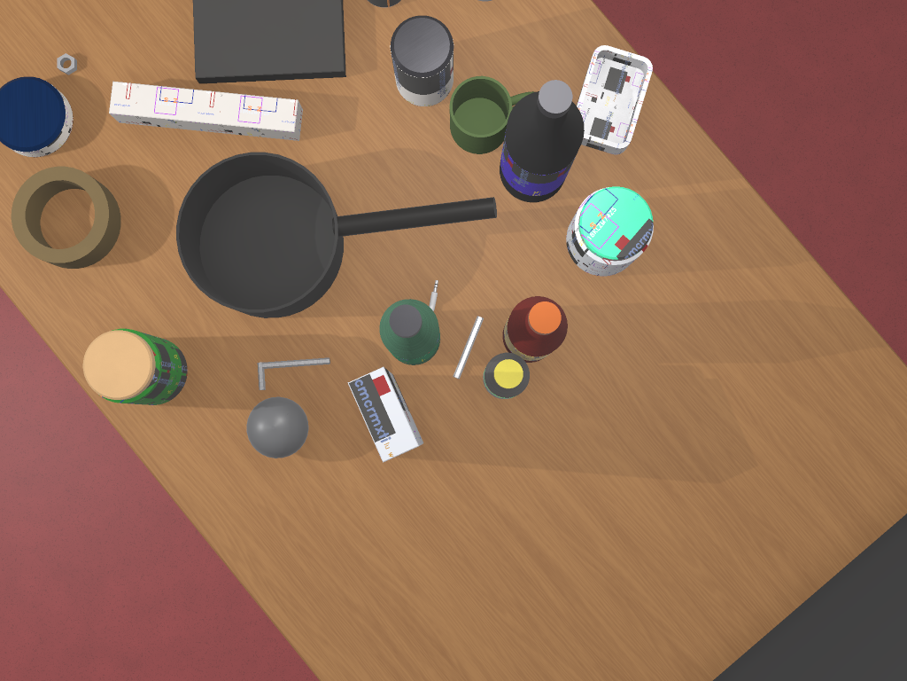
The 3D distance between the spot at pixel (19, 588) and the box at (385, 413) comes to 124 cm.
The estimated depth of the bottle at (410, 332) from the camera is 111 cm.
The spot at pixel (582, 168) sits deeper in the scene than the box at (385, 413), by 20 cm.
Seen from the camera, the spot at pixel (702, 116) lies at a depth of 217 cm.
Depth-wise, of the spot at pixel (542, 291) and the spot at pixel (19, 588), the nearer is the spot at pixel (542, 291).
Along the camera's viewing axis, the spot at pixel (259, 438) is 127 cm out.
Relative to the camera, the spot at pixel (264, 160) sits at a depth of 128 cm.
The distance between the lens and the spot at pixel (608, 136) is 135 cm.
